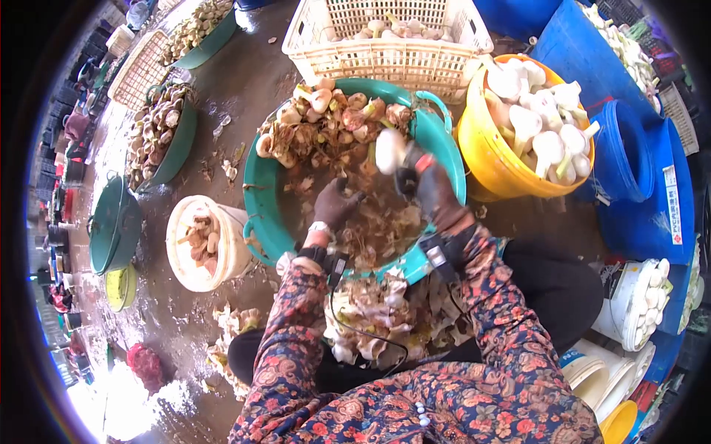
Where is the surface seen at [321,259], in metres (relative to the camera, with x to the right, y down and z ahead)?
(-0.093, 0.062, 0.391)

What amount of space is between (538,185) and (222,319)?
0.999m

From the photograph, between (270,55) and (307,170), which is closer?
(307,170)

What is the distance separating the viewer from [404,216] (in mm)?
591

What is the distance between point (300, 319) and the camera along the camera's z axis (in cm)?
32.4

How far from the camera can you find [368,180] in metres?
0.591

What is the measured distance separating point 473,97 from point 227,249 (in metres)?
0.615

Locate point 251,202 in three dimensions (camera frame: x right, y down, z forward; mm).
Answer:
(-310, -56, 513)

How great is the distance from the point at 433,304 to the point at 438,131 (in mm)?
448

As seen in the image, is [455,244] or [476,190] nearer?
[455,244]

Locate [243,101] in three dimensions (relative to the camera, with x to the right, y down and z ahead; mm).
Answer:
(-522, -492, 704)

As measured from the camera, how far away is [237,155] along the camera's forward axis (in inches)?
27.56

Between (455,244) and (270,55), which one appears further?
(270,55)

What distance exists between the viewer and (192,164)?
28.37 inches

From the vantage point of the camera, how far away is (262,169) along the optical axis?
0.549m

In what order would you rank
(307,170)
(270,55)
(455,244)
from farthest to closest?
(270,55), (307,170), (455,244)

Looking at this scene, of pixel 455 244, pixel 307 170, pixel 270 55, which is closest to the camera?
pixel 455 244

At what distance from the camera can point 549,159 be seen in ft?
0.949

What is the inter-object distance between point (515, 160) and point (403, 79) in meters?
0.434

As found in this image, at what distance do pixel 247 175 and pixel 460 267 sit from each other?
53.3 centimetres

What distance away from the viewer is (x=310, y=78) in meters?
0.513

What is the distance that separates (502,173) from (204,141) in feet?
3.377

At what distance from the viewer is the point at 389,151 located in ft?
1.073
